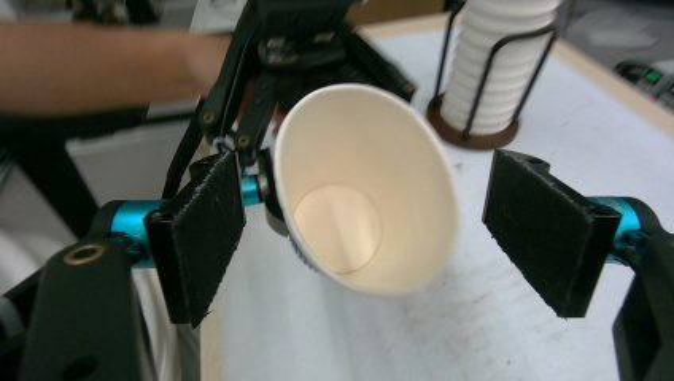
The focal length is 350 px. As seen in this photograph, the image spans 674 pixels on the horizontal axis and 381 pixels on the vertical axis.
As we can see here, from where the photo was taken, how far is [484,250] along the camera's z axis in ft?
0.985

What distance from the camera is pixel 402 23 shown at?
60.5 centimetres

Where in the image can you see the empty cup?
(366, 191)

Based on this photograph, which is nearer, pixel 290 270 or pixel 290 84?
pixel 290 84

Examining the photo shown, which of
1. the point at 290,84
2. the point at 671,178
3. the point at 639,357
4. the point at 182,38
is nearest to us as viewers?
the point at 639,357

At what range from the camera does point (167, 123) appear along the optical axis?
1449 mm

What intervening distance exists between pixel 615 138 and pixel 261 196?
1.390ft

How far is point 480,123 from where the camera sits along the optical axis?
1.227 feet

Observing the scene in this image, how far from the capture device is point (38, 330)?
0.161ft

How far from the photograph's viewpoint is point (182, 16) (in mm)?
2217

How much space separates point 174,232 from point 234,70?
0.138 meters

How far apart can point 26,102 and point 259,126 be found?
0.940ft

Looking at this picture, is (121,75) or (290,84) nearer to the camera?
(290,84)

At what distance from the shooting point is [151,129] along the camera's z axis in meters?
1.424

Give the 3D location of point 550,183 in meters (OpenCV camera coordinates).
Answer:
(0.052, -0.002, 0.084)

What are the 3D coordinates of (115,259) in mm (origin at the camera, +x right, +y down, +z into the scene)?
(-41, 13, 63)

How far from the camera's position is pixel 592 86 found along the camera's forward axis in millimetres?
460

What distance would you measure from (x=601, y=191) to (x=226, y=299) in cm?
36.7
